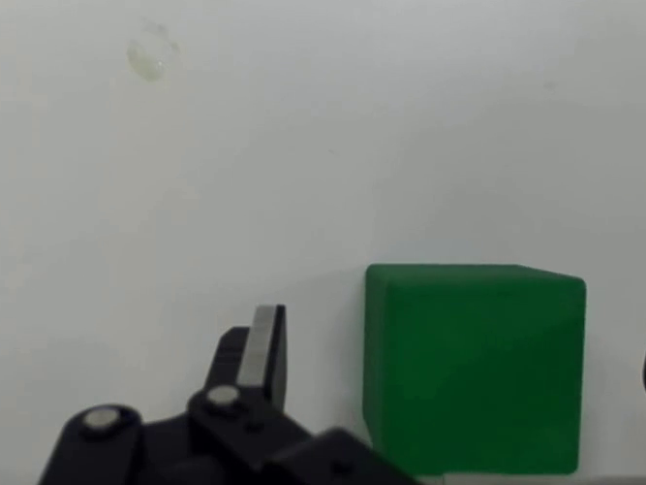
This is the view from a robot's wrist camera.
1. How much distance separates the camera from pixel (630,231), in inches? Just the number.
8.3
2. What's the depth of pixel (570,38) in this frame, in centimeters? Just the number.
20.9
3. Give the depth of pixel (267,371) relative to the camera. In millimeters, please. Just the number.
130
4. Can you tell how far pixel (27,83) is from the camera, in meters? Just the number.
0.204
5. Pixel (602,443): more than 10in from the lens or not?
No.
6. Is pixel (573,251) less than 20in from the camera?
Yes.
